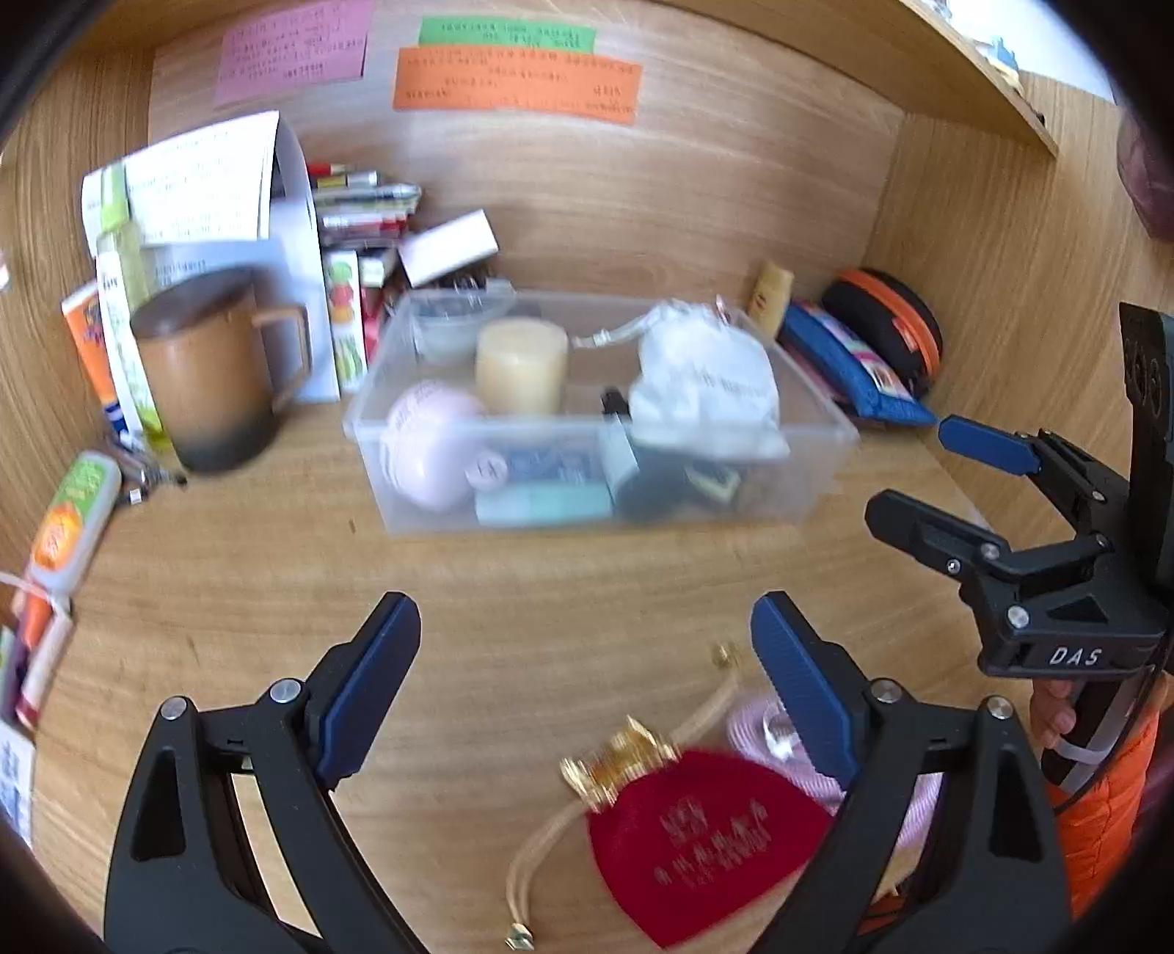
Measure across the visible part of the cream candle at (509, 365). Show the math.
Real span ~ 5.3 cm
Edge pixels: (475, 364), (568, 367)
Span in the image = sqrt((568 - 475)**2 + (367 - 364)**2) = 93 px
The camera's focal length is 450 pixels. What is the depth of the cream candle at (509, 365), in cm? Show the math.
Distance = focal length * real span / span in the image = 450 * 5.3 / 93 = 25.6 cm
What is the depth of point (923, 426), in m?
0.38
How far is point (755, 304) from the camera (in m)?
0.43
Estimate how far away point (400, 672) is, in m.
0.09
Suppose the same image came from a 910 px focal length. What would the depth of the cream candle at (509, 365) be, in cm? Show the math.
Distance = focal length * real span / span in the image = 910 * 5.3 / 93 = 51.9 cm
